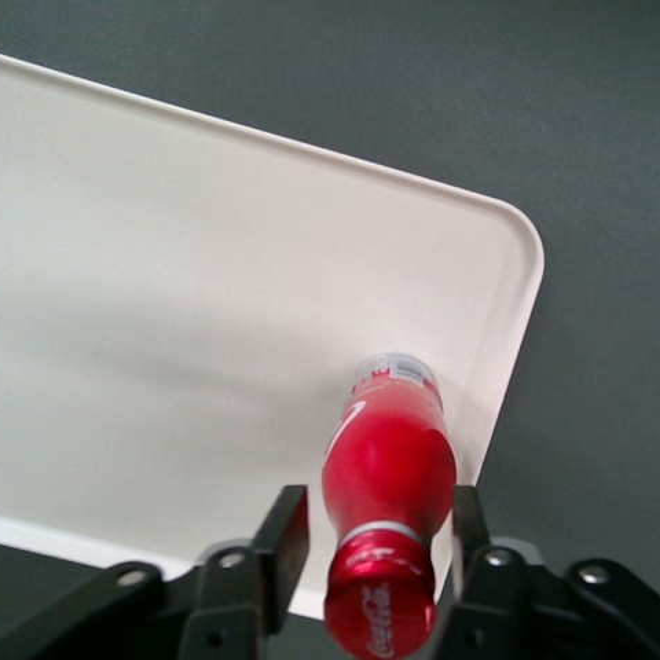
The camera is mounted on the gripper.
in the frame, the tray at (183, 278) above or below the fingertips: Above
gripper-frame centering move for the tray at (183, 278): 110 mm to the left and 64 mm up
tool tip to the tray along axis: 138 mm
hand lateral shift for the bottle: 6 mm to the right
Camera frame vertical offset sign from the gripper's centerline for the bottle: Up
